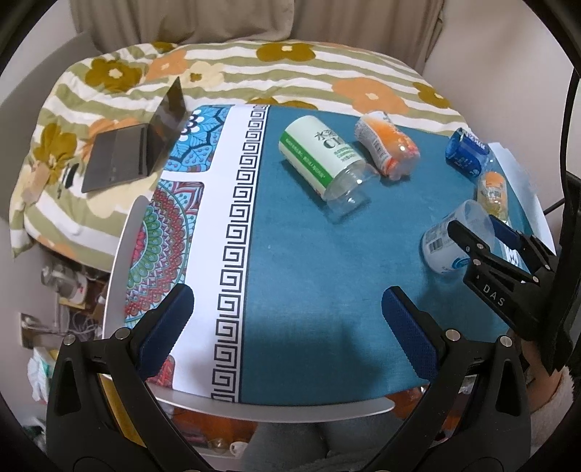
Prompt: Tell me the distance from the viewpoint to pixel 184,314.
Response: Around 9.3 cm.

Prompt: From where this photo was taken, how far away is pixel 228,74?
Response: That's 70.9 cm.

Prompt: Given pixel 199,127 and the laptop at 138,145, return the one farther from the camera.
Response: The laptop at 138,145, it's more distant.

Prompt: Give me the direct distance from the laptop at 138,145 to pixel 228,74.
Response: approx 44.1 cm

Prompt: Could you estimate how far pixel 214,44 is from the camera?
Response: Maybe 80.6 cm.

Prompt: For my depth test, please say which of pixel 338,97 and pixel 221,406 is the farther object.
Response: I'd go with pixel 338,97.

